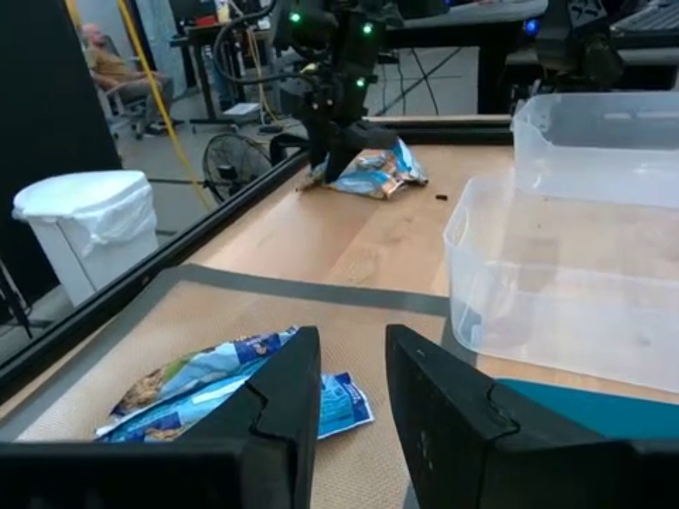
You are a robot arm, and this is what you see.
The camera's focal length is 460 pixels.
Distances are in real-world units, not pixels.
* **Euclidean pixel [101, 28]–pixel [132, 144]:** 97.0 centimetres
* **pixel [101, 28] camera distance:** 370.3 centimetres
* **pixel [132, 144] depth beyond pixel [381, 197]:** 348.3 centimetres
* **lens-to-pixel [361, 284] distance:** 41.3 centimetres
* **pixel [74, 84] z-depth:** 205.9 centimetres
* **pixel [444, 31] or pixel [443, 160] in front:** pixel [443, 160]
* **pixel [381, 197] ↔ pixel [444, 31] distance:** 81.7 centimetres
